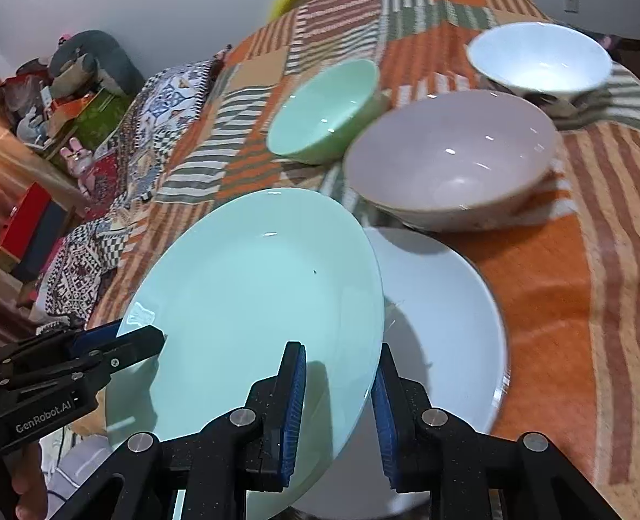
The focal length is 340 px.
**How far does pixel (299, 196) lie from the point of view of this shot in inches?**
Approx. 6 inches

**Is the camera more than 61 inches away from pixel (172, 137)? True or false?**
False

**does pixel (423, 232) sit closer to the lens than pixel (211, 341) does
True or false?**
False

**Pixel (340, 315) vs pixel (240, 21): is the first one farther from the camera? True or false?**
False

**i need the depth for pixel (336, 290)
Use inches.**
Approx. 5 inches

